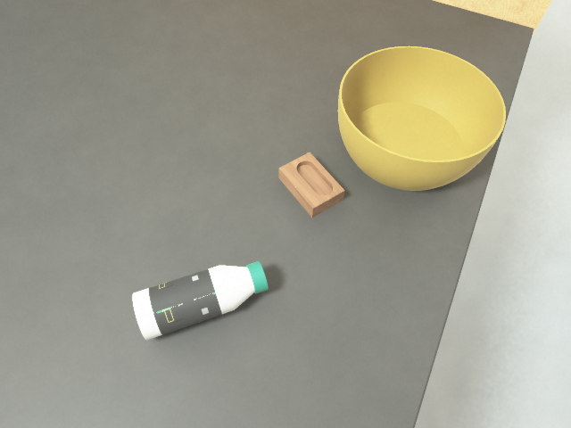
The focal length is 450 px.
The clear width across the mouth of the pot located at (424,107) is 18.3 cm.
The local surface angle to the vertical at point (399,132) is 90 deg.
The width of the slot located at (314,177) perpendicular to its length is 2.3 cm.
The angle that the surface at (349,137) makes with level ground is 83 deg.
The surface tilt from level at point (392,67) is 82 deg.
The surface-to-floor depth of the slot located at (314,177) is 0.7 cm.
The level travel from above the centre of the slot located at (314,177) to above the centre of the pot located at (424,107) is 14.1 cm.
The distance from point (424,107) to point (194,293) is 40.2 cm.
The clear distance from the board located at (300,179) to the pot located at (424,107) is 3.5 cm.
